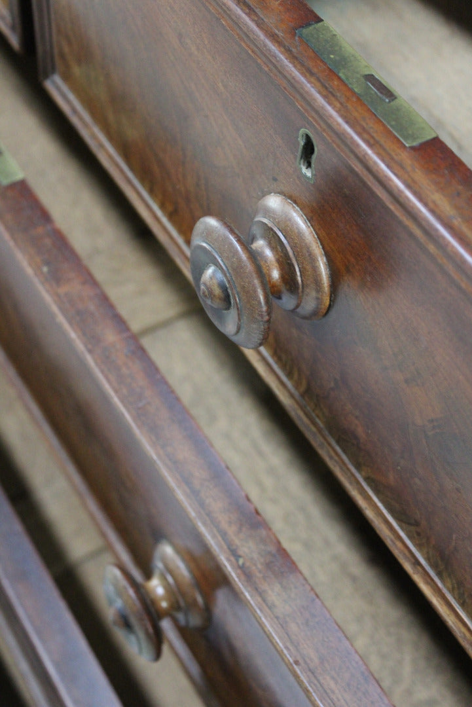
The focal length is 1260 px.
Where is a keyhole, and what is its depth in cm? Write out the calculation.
Location: (306, 155)
Endpoints: (304, 128), (309, 181)
Size in the image = √((309 - 304)² + (181 - 128)²) = 53 px
Actual size ≈ 2.0 cm
Depth = focal length × actual size / size in the image = 1260 × 2.0 / 53 = 47.5 cm
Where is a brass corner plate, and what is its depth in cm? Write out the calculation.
Location: (367, 83)
Endpoints: (305, 25), (424, 141)
Size in the image = √((424 - 305)² + (141 - 25)²) = 166 px
Actual size ≈ 5.8 cm
Depth = focal length × actual size / size in the image = 1260 × 5.8 / 166 = 44.0 cm
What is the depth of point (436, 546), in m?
0.492
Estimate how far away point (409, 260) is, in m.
0.437
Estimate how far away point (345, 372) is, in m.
0.504
